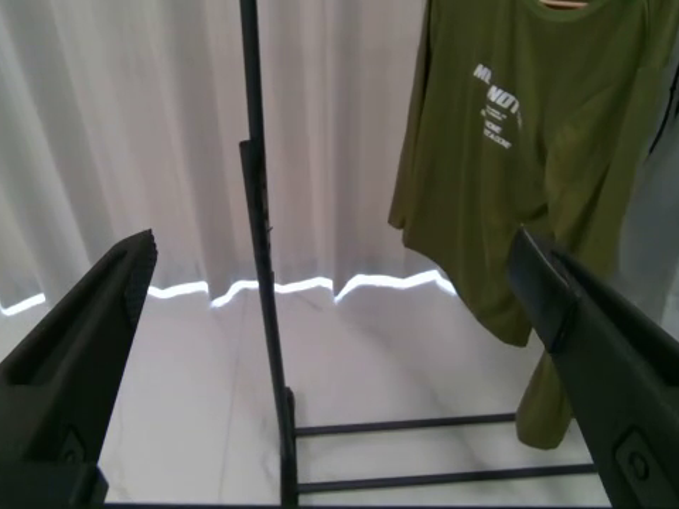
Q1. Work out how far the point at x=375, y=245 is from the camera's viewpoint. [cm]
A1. 154.2 centimetres.

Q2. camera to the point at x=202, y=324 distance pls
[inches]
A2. 55.2 inches.

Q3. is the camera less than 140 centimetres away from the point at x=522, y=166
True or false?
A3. True.

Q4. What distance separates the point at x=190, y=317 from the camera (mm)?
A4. 1429 millimetres.

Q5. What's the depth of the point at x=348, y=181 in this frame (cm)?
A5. 140.3 centimetres.

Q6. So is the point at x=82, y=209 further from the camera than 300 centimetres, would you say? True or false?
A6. False.

